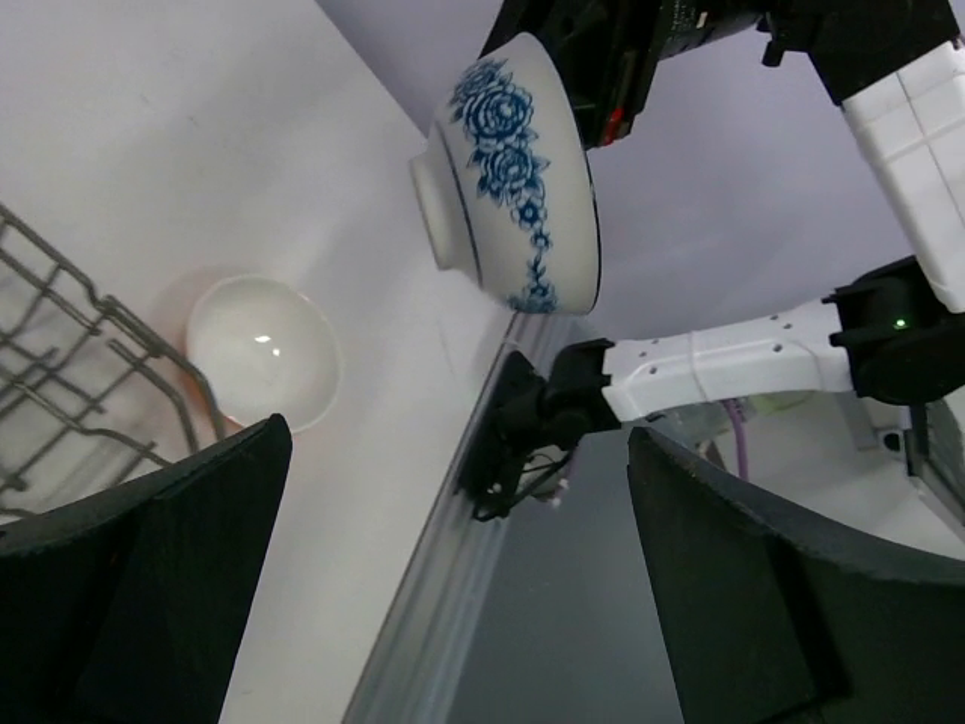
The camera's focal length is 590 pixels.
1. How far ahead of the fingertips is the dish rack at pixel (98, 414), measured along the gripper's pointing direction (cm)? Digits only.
12.6
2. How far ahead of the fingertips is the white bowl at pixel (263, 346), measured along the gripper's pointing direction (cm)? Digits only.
22.4
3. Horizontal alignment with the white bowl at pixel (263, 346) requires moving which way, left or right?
left
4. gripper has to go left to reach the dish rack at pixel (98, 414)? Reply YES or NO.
YES
